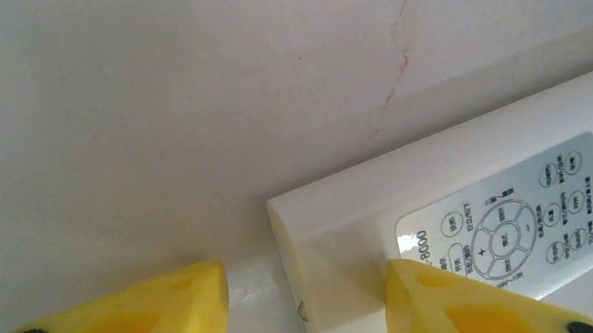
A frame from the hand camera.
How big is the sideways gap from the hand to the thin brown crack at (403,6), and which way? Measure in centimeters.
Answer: Right: 2.3 cm.
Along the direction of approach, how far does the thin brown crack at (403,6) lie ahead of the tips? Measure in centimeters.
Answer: Around 3.4 cm.
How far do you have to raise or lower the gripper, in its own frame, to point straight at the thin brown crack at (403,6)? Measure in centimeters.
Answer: Up: 5.2 cm.
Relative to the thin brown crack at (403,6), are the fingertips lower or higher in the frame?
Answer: Lower.
